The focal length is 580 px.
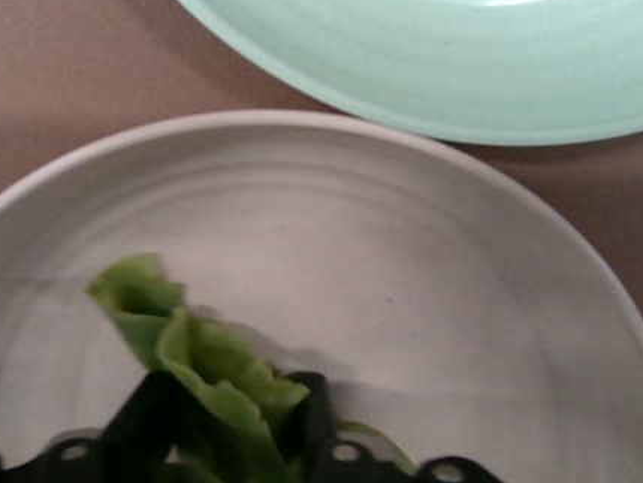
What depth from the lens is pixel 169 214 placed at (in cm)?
13.4

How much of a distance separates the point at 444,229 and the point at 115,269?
0.08 metres

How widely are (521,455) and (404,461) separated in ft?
0.11

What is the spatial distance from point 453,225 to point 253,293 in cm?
5.1

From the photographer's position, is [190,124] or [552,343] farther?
[552,343]

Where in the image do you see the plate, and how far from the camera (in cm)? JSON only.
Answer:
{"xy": [459, 287], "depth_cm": 14.7}

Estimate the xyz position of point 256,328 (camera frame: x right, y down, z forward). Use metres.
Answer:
(-0.017, 0.022, 0.148)

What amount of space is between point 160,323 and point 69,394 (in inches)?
1.39

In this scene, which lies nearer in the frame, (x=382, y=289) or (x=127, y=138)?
(x=127, y=138)

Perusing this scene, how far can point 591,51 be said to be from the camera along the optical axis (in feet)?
0.41

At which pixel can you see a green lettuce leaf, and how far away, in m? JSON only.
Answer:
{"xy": [193, 359], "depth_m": 0.140}

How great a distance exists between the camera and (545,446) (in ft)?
0.52

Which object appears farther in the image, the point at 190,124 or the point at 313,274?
the point at 313,274

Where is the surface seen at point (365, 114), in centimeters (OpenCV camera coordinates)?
(0.9, -2.6, 11.9)

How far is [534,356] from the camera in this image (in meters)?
0.15

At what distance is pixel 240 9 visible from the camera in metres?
0.11

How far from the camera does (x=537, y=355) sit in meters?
0.15

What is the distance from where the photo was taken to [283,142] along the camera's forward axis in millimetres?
124

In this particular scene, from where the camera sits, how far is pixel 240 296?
14.5 centimetres
